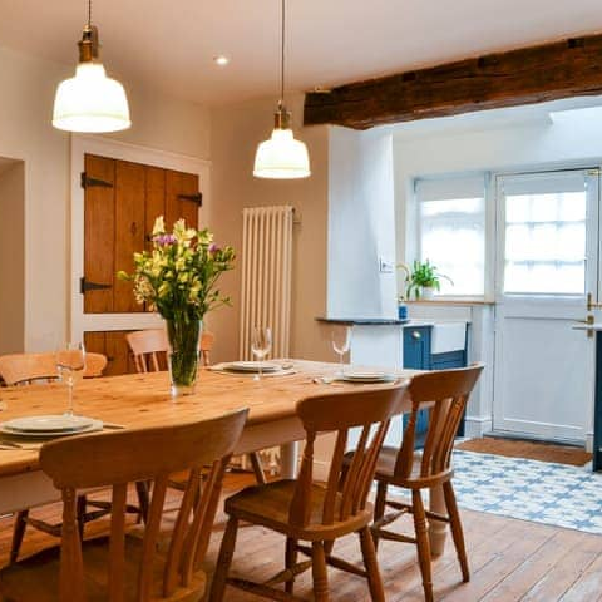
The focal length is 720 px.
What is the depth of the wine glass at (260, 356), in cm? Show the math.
Edge pixels: (263, 327), (258, 379)
Actual size ≈ 19.8 cm
Size in pixels = √((263 − 258)² + (379 − 327)²) = 52 px
Depth = focal length × actual size / size in pixels = 720 × 19.8 / 52 = 274.2 cm
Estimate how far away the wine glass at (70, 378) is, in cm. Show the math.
Edge pixels: (70, 342), (70, 415)
Actual size ≈ 19.4 cm
Size in pixels = 415 − 342 = 73 px
Depth = focal length × actual size / size in pixels = 720 × 19.4 / 73 = 191.3 cm
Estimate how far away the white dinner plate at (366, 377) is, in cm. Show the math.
Edge pixels: (336, 378), (396, 378)
Actual size ≈ 22.1 cm
Size in pixels = 396 − 336 = 60 px
Depth = focal length × actual size / size in pixels = 720 × 22.1 / 60 = 265.2 cm
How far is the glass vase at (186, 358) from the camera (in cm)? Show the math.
Edge pixels: (184, 320), (185, 395)
Actual size ≈ 24.1 cm
Size in pixels = √((185 − 184)² + (395 − 320)²) = 75 px
Depth = focal length × actual size / size in pixels = 720 × 24.1 / 75 = 231.4 cm
